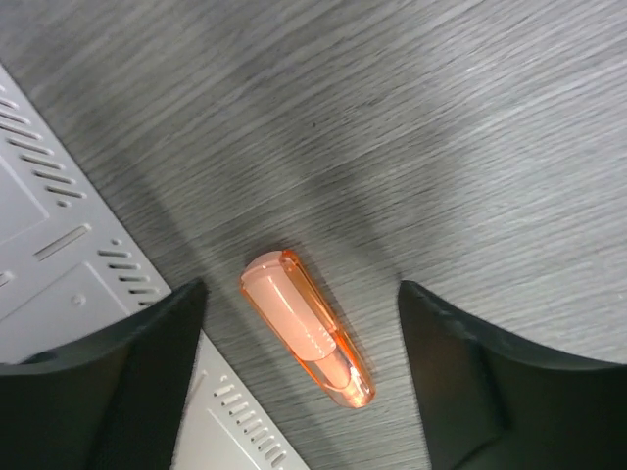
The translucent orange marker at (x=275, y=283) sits 1.2 cm from the gripper's fingertips.
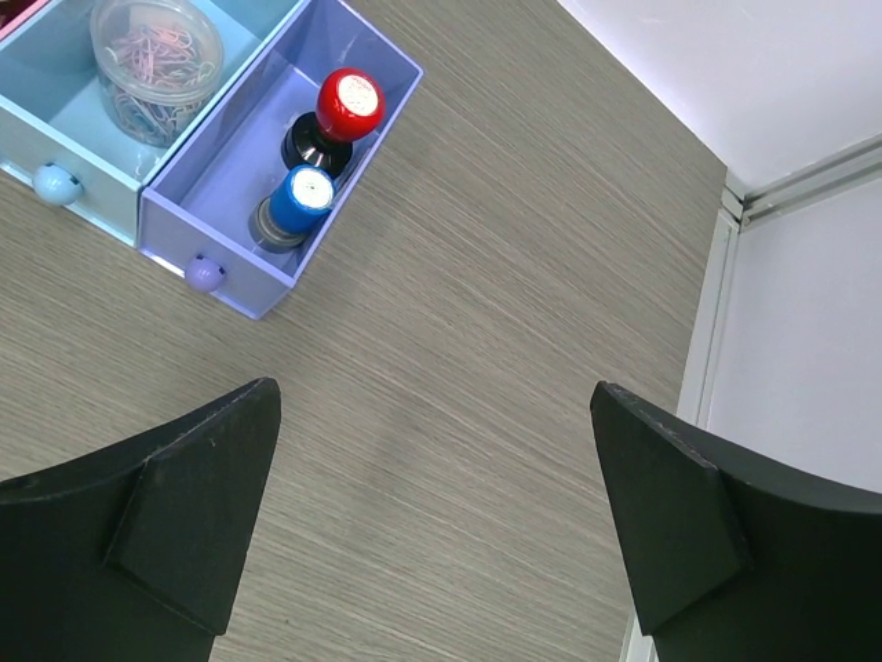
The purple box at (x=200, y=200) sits 23.2 cm from the gripper's fingertips.
